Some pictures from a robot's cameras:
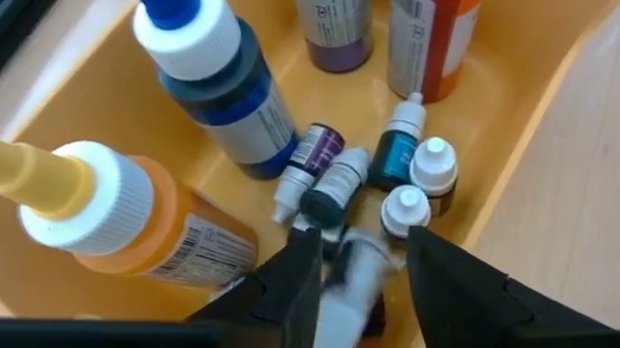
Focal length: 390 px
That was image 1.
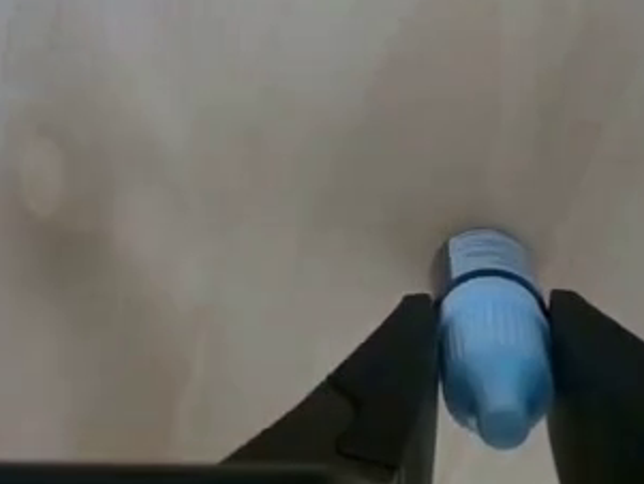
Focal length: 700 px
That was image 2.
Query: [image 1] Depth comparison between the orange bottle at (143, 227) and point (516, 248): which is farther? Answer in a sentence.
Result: Point (516, 248) is farther.
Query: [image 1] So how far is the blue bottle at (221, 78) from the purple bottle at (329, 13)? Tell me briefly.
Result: Estimated: 66mm.
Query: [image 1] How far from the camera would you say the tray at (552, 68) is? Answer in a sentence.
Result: It's roughly 138mm from the lens.
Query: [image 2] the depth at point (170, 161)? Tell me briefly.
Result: About 128mm from the camera.
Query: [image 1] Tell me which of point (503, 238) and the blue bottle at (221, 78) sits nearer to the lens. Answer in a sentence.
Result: I'd say the blue bottle at (221, 78).
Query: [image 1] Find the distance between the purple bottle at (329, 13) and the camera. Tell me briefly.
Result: Somewhere near 161mm.
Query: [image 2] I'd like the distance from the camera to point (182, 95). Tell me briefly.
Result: Approximately 124mm.
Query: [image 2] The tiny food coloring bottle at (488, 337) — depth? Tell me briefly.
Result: Depth: 90mm.
